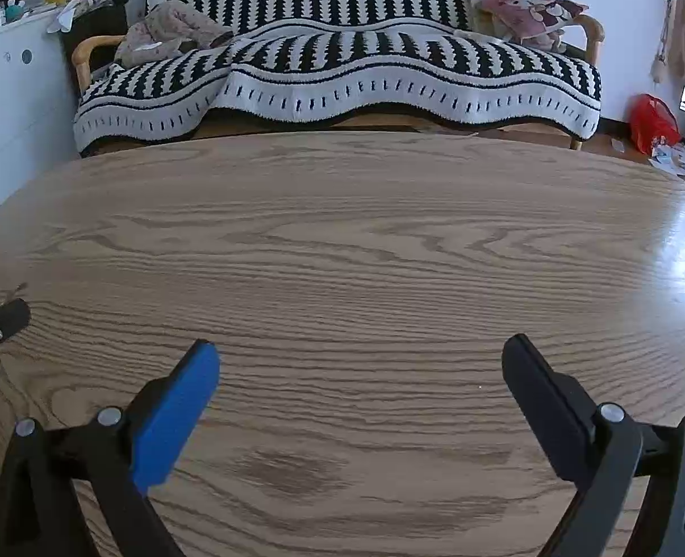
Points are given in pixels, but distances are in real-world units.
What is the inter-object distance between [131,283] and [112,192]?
0.187 m

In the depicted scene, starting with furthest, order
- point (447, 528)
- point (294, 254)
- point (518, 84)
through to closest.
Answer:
point (518, 84)
point (294, 254)
point (447, 528)

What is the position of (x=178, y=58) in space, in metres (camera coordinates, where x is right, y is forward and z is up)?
(-0.507, 0.802, 0.636)

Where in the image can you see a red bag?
(653, 123)

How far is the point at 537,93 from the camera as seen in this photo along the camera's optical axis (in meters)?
0.741

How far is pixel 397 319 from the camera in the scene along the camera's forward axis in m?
0.214

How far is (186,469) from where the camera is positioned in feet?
0.491

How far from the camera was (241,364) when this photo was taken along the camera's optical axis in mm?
195

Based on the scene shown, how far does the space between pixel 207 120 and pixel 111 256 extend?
2.231 feet

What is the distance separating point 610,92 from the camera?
4.414 feet

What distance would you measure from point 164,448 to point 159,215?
0.287m

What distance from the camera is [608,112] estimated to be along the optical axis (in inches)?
56.64

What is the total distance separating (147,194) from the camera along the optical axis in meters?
0.336

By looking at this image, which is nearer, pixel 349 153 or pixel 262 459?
pixel 262 459

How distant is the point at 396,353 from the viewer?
197mm

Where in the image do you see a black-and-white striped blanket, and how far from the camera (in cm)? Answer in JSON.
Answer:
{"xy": [338, 78], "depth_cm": 75.2}

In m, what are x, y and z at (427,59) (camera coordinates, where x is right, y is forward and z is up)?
(0.209, 0.724, 0.542)

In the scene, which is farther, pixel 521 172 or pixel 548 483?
pixel 521 172

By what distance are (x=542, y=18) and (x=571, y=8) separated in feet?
0.431
